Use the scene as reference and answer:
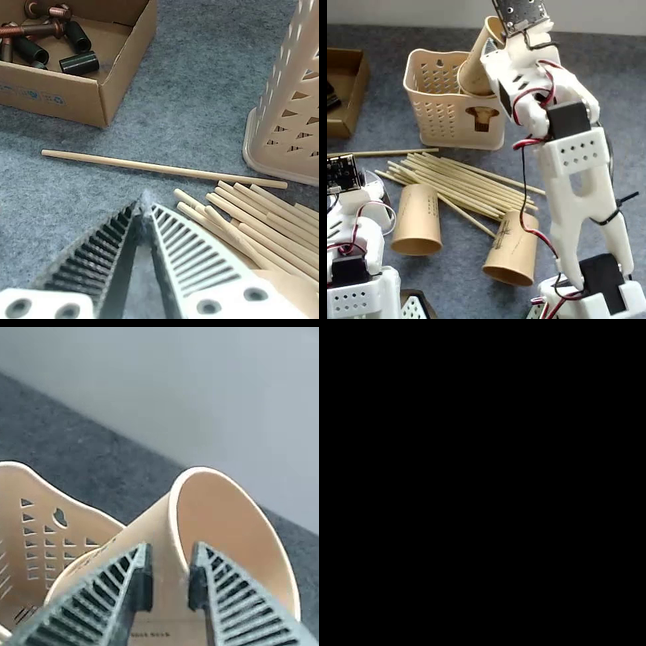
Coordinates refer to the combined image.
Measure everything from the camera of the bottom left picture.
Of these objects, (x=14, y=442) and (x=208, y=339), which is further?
(x=14, y=442)

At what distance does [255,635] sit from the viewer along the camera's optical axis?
3.48 inches

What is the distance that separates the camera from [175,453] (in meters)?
0.48

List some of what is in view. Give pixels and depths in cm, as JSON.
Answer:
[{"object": "paper cup", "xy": [238, 523], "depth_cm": 18.3}]

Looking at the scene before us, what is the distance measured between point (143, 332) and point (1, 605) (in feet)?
0.89

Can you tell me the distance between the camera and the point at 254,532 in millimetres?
180

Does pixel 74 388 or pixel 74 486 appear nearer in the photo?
pixel 74 486

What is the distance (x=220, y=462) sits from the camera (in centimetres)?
45.7

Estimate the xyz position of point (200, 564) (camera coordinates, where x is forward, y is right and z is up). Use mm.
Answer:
(118, 12, -22)

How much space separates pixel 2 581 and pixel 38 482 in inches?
4.50

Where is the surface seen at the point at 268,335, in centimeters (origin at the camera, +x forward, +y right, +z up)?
(34.2, 9.1, 12.6)

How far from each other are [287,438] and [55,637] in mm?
347

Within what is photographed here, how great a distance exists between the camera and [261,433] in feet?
1.33

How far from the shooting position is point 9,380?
0.53 meters

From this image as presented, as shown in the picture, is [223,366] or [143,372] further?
[143,372]

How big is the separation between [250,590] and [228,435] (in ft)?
1.10

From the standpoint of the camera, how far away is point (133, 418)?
479mm

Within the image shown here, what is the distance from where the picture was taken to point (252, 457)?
0.43m
